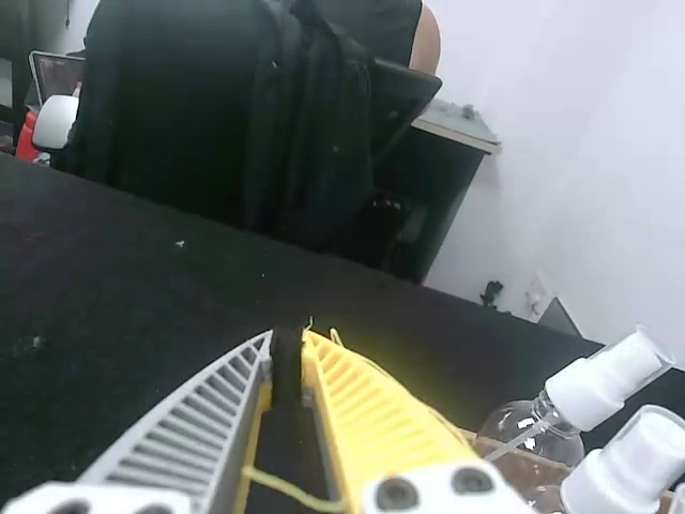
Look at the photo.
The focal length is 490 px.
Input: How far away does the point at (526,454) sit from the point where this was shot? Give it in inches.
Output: 7.7
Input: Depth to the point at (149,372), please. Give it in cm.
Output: 29.8
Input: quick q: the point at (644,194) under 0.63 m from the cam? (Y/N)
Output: N.
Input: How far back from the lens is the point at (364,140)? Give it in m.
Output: 0.638
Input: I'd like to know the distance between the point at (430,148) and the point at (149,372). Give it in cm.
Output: 174.3
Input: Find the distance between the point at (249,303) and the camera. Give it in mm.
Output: 385
